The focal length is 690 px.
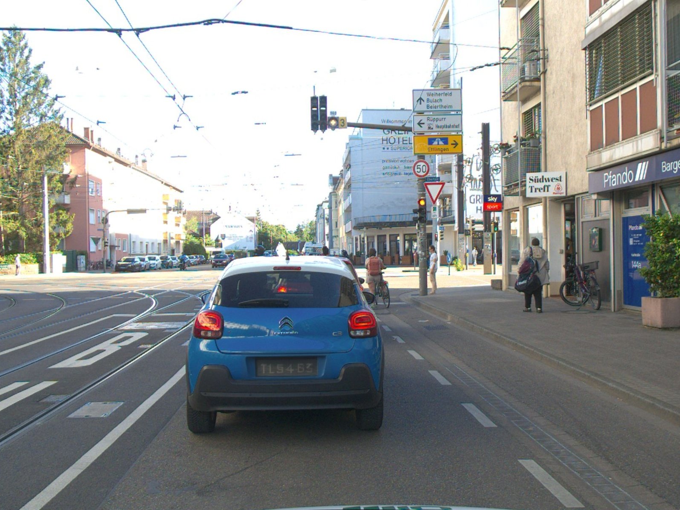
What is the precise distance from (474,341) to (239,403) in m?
7.07

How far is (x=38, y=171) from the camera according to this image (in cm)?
5728

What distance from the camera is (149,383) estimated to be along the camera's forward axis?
8.37 metres

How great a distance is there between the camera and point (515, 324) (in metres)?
13.1

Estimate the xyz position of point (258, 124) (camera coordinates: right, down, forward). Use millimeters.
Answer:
(-2733, -4177, 23198)

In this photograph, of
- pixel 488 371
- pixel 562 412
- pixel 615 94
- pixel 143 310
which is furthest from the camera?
pixel 143 310

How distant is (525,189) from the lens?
62.5 feet

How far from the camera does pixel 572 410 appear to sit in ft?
21.5

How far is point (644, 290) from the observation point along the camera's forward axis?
13.7m

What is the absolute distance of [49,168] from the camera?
201ft

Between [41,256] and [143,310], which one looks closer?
[143,310]

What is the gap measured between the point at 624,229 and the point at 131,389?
10939 mm

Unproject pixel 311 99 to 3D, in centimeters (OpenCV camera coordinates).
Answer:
(-93, -494, 2289)

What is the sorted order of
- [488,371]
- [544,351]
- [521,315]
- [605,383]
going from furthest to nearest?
[521,315] > [544,351] > [488,371] > [605,383]

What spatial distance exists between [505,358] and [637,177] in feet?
16.8

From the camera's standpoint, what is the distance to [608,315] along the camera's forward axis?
543 inches

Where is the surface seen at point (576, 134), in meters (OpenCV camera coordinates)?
(5.85, -2.83, 16.76)

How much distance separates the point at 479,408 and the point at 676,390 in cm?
199

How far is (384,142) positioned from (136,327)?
2426 inches

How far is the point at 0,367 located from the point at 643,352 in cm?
874

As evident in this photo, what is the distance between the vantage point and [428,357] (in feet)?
34.0

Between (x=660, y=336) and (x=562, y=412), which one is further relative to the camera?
(x=660, y=336)

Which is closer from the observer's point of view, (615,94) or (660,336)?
(660,336)
